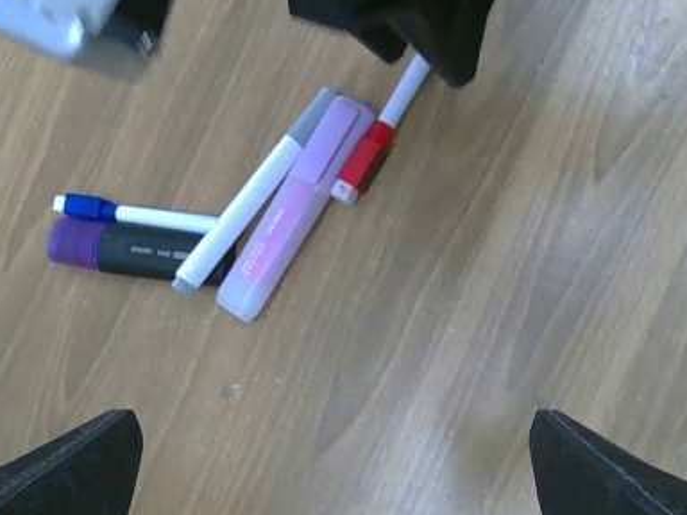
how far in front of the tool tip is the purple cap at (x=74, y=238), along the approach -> ~0.198 m
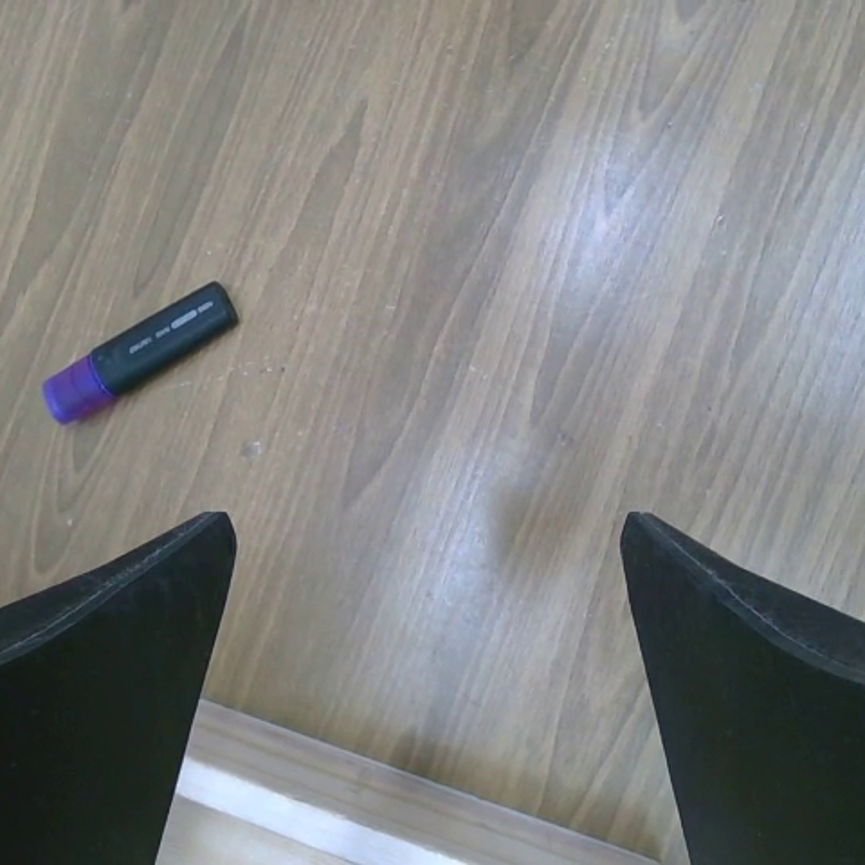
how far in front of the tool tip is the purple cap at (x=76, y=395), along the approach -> ~0.161 m
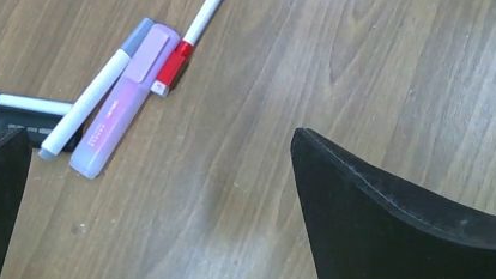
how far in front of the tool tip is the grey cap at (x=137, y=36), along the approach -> ~0.159 m
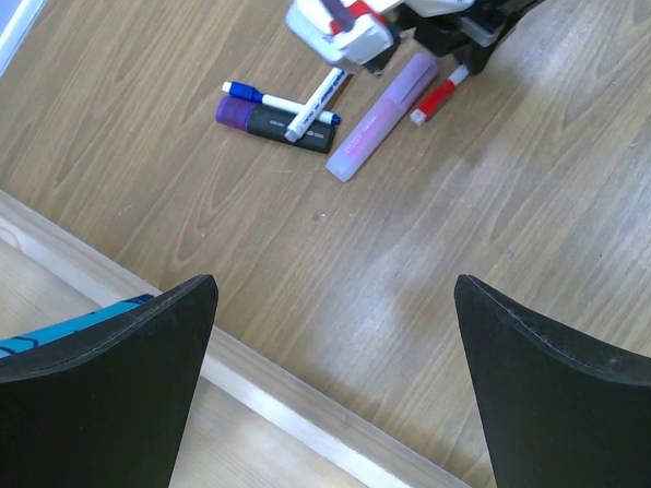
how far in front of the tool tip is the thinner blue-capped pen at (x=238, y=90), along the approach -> ~0.251 m
